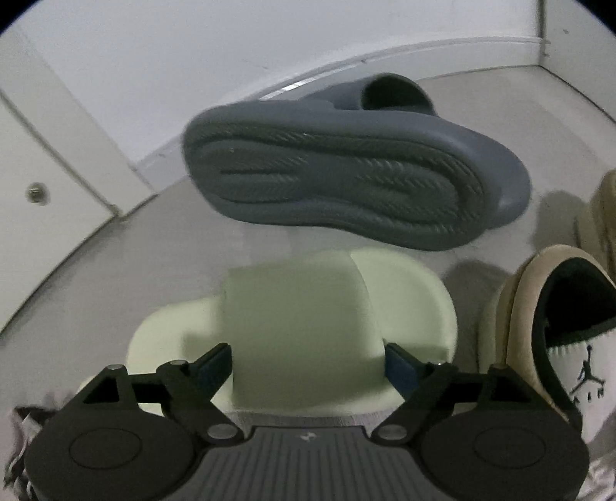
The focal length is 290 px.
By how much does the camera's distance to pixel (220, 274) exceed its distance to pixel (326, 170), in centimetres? 5.8
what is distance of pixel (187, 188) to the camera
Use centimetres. 33.8
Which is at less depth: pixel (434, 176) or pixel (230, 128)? pixel (434, 176)
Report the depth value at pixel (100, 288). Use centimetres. 29.7
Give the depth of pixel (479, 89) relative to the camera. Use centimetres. 31.3
